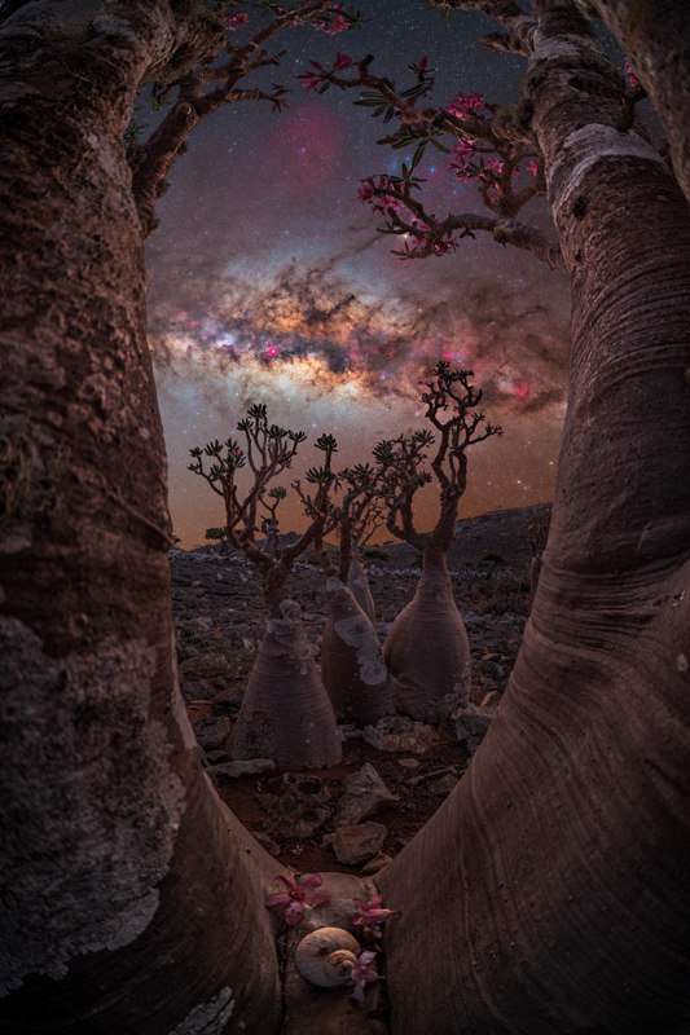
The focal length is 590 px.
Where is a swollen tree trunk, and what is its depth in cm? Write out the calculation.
Position in the image: (430, 647)
Endpoints: (429, 721), (431, 545)
Apparent size = √((431 - 429)² + (721 - 545)²) = 176 px
Real size ≈ 103.2 cm
Distance from the camera = focal length × real size / apparent size = 590 × 103.2 / 176 = 346.0 cm
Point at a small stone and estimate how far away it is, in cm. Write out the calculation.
Position in the image: (401, 735)
Endpoints: (364, 732), (440, 738)
Apparent size = √((440 - 364)² + (738 - 732)²) = 76 px
Real size ≈ 40.7 cm
Distance from the camera = focal length × real size / apparent size = 590 × 40.7 / 76 = 316.0 cm
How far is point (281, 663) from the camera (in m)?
2.786
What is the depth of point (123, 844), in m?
1.113
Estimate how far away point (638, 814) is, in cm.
105.9
